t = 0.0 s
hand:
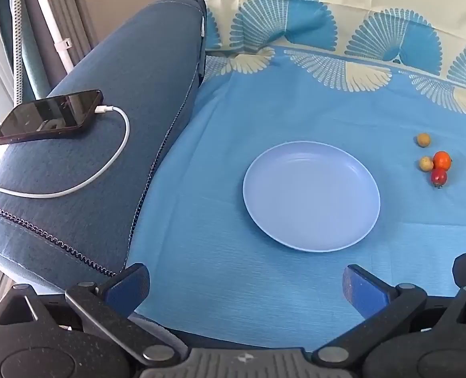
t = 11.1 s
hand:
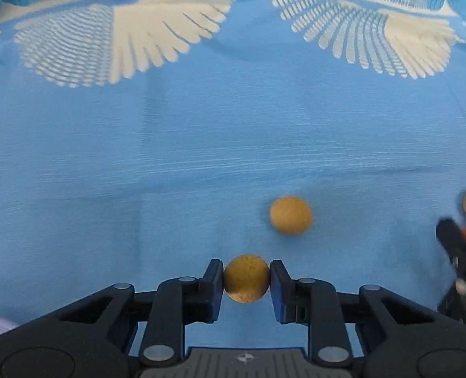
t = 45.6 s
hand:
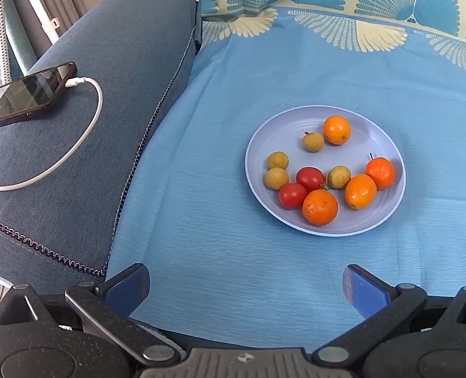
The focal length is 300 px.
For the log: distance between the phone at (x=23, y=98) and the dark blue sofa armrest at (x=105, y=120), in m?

They're about 0.105 metres apart.

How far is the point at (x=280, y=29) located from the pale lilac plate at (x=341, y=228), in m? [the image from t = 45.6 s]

Best guess: 0.437 metres.

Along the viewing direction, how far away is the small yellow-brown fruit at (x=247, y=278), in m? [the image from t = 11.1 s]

Roughly 0.129 metres from the viewpoint.

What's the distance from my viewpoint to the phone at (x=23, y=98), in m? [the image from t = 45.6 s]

Somewhere near 0.259 metres.

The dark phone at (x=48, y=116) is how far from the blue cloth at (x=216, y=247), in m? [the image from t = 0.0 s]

About 0.280 metres.

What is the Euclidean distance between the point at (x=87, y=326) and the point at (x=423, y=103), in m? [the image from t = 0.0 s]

Straight line: 0.706 metres.

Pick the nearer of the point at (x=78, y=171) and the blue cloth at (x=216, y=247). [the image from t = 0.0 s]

That's the point at (x=78, y=171).

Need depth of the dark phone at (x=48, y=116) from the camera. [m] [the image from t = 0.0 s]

0.321 metres, roughly.

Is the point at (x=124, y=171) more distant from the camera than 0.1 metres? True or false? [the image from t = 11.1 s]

true

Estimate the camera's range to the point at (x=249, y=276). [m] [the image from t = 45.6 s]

The camera is 0.295 metres from the point at (x=249, y=276).

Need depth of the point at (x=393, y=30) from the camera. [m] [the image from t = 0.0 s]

The camera is 0.566 metres from the point at (x=393, y=30).

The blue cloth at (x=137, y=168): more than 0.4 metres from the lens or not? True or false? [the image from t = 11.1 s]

false

